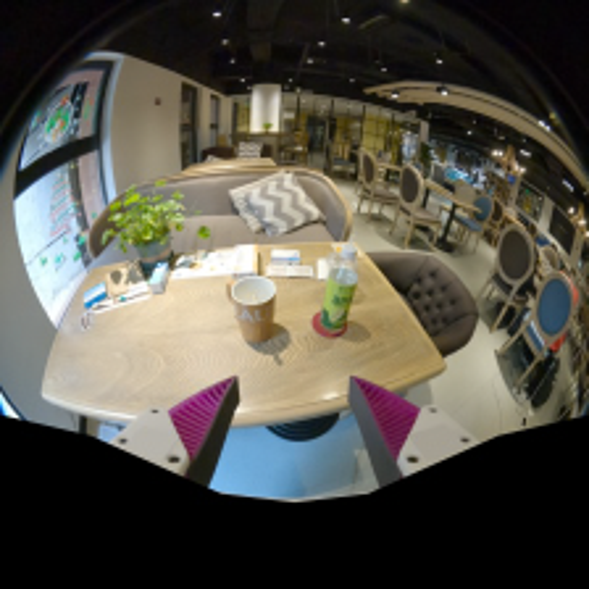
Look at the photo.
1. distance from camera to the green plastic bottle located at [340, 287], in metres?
approximately 0.451m
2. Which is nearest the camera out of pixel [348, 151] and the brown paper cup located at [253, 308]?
the brown paper cup located at [253, 308]
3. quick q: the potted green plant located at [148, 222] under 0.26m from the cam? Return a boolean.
false
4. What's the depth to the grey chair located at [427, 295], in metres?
approximately 0.965m
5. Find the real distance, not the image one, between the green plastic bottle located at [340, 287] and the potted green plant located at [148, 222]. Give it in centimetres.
approximately 58.2cm
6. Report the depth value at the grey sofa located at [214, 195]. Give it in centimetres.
approximately 149.4cm
